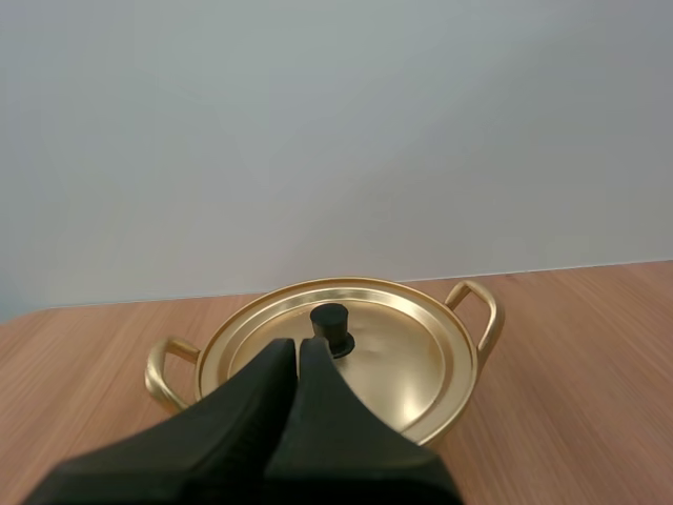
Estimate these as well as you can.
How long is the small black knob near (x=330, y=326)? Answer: About 3.4 cm
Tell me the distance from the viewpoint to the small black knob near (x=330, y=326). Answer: About 24.0 cm
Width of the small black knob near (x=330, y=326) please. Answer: About 2.0 cm
